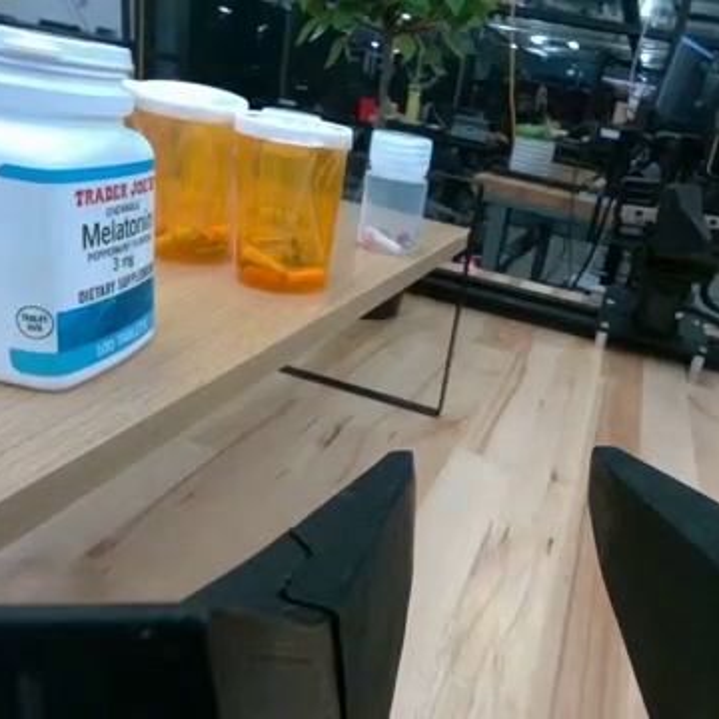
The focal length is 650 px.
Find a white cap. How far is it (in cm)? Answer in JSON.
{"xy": [398, 148], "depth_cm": 35.1}
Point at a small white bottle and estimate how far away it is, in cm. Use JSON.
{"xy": [392, 206], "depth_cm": 36.4}
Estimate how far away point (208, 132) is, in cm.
25.7
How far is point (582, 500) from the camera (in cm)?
43.5
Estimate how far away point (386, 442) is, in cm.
46.0
